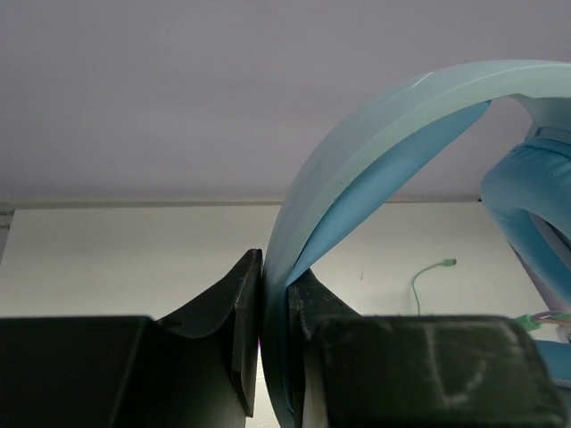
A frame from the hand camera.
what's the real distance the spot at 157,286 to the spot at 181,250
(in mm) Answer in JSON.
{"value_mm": 84}

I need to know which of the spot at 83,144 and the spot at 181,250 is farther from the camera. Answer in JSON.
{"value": "spot at 181,250"}

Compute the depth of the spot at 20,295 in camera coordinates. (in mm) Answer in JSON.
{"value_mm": 551}

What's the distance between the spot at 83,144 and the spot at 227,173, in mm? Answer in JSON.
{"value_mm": 249}

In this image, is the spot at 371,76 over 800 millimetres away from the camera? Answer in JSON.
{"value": false}

